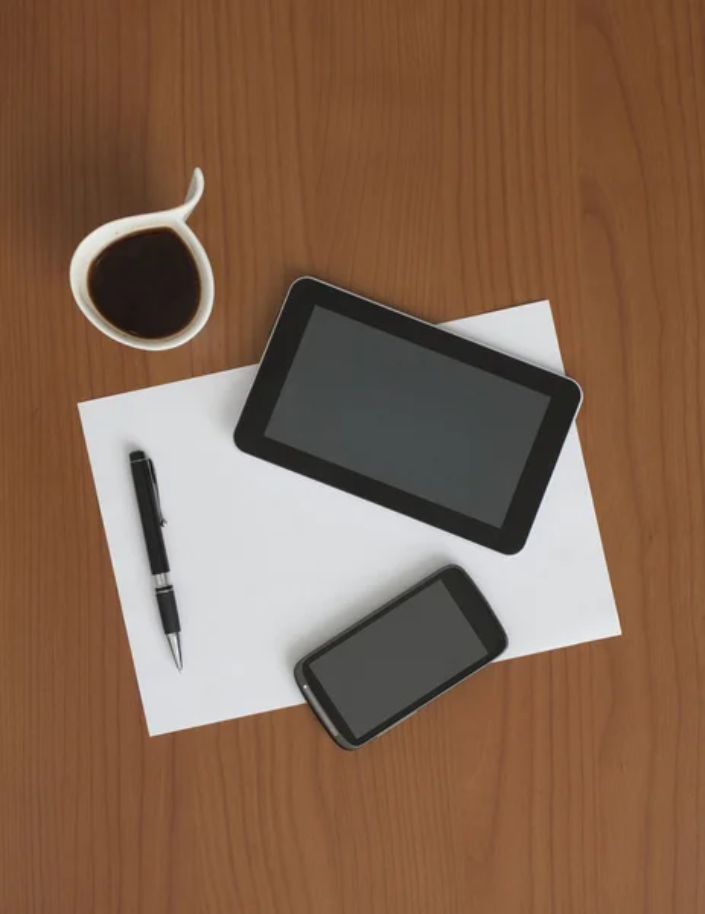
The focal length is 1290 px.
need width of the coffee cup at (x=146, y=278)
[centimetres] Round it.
9
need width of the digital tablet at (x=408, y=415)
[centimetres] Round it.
11
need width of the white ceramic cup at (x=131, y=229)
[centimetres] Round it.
8
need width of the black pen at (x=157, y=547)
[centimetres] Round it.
1
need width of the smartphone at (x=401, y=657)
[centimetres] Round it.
6
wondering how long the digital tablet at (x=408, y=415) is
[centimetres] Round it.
19
